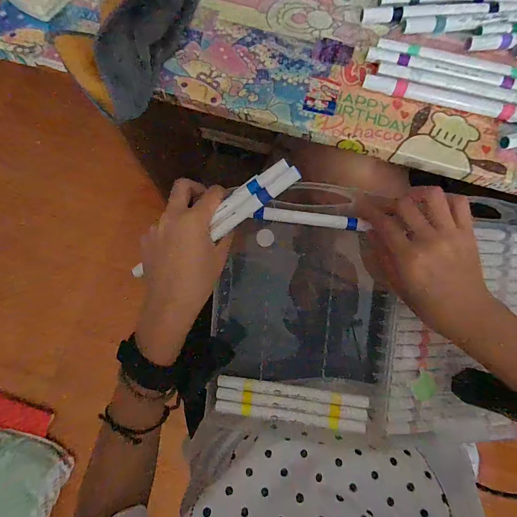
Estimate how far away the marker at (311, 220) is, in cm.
32.2
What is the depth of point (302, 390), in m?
0.333
